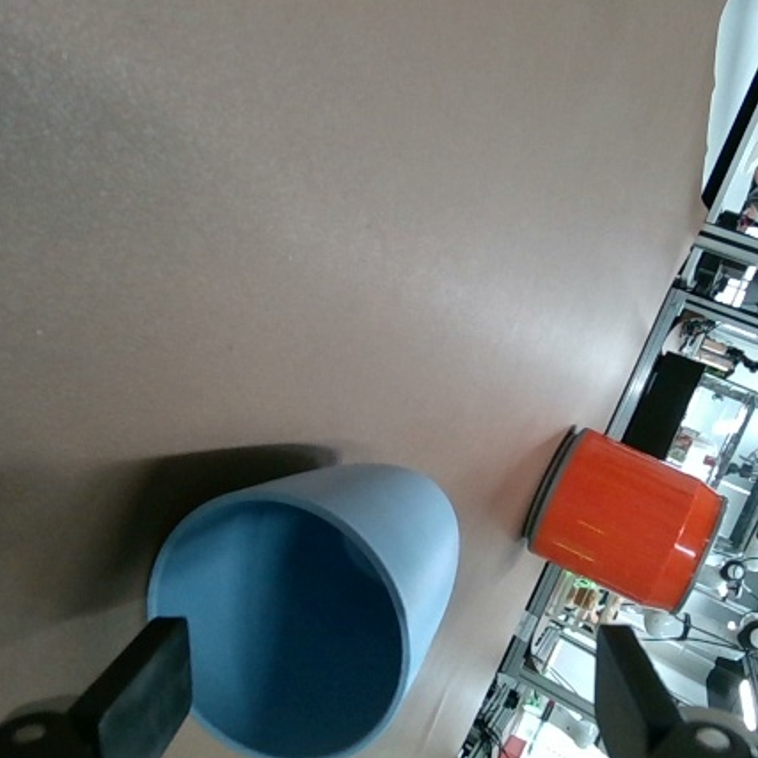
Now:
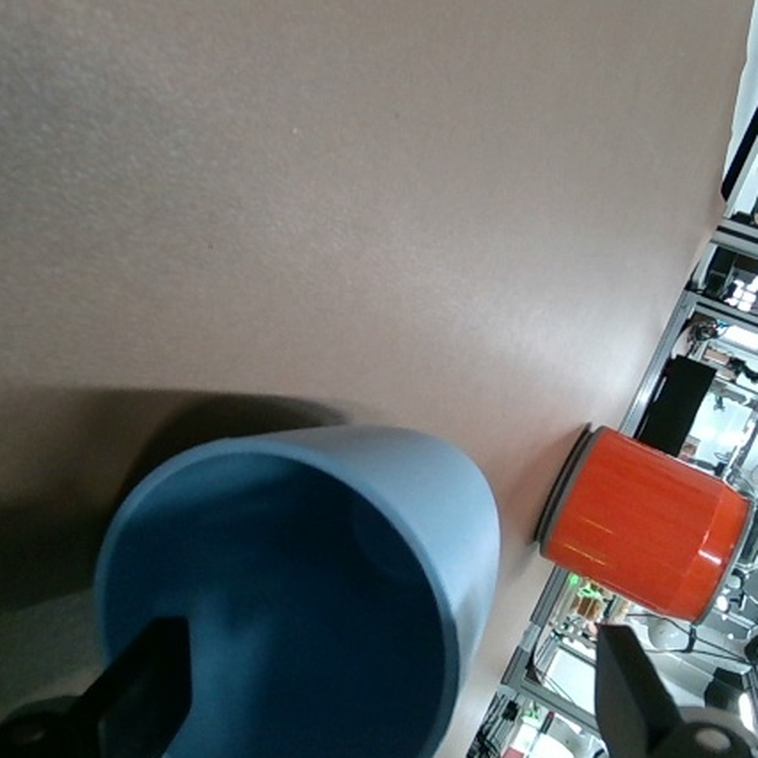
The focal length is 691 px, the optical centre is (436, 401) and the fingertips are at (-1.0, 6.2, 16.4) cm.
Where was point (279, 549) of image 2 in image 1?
[282, 563]
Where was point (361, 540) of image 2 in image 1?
[349, 554]
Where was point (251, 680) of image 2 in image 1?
[262, 667]
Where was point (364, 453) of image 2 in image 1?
[345, 496]
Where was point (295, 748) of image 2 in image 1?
[296, 717]
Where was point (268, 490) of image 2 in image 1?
[272, 526]
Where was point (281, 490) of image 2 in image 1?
[282, 526]
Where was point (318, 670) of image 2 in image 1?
[314, 659]
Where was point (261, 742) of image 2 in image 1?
[271, 712]
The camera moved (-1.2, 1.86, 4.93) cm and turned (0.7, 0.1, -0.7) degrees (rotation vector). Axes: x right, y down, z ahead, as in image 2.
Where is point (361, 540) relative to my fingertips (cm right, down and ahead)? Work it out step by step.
Match in image 1: (349, 554)
Lens distortion: small
With the camera's turn undone = (349, 554) rotated by (-0.7, -0.1, 0.7) degrees = (346, 562)
Parallax in y = 562 - 540 = 22 px
Pixels from centre = 562 - 401 = 161 px
Depth = (focal length × move down - pixels from centre × move ahead) / parallax = (691 × 1.86 - 161 × 4.93) / 22 = (1285.26 - 793.73) / 22 = 491.53 / 22 = 22.3 cm
Right of the camera = (x - centre x) × depth / focal length = (361 - 436) × 22.3 / 691 = -2.4 cm
Down from the camera = (y - centre y) × depth / focal length = (540 - 401) × 22.3 / 691 = 4.5 cm
From the fingertips = (right, down, depth) - fingertips = (-2.4, 4.5, 22.3) - (-1.0, 6.2, 16.4) = (-1.4, -1.7, 5.9) cm
Is that point where the fingertips would close? no
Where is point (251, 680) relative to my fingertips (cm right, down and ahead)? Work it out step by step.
Match in image 1: (262, 667)
Lens distortion: small
With the camera's turn undone = (262, 667) rotated by (-0.7, -0.1, 0.7) degrees = (257, 675)
Parallax in x = 257 - 251 = 6 px, too small to triangulate
Estimated depth ≈ 16.5 cm
Right of the camera = (x - centre x) × depth / focal length = (251 - 436) × 16.5 / 691 = -4.4 cm
Down from the camera = (y - centre y) × depth / focal length = (680 - 401) × 16.5 / 691 = 6.7 cm
From the fingertips = (right, down, depth) - fingertips = (-4.4, 6.7, 16.5) - (-1.0, 6.2, 16.4) = (-3.4, 0.5, 0.1) cm
Is that point where the fingertips would close? maybe
